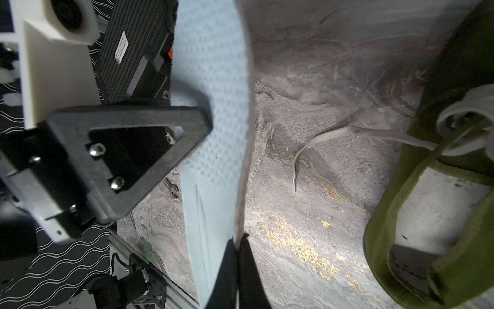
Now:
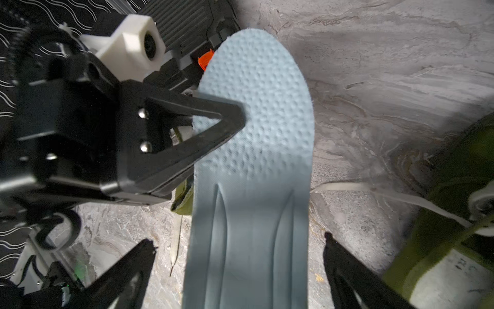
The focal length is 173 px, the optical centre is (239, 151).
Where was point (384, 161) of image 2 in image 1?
[372, 94]
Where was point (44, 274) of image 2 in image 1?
[127, 264]
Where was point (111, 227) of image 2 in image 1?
[158, 221]
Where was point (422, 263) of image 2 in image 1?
[398, 195]
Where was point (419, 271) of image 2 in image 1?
[397, 202]
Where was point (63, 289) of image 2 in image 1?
[142, 271]
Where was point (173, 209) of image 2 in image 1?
hidden
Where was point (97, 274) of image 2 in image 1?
[160, 257]
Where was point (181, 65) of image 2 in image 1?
[156, 67]
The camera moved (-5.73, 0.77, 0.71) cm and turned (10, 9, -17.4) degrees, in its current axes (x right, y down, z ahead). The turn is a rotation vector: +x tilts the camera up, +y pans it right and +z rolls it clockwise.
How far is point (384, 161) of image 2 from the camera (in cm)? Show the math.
In image 1: (372, 94)
Lens distortion: small
Without the rotation = (372, 94) rotated by (-10, -9, 17.4) degrees = (336, 162)
Parallax in x = 336 − 384 = -48 px
Pixels from centre = 336 − 239 = 97 px
Depth = (focal length × move right − pixels from centre × move ahead) ÷ parallax = (173 × (-5.73) − 97 × 0.71) ÷ (-48) = (-991.29 − 68.87) ÷ (-48) = -1060.16 ÷ (-48) = 22.1 cm
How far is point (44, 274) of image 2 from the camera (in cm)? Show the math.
In image 1: (127, 264)
Lens distortion: small, but non-square pixels can throw off triangulation
Estimated depth ≈ 44.4 cm
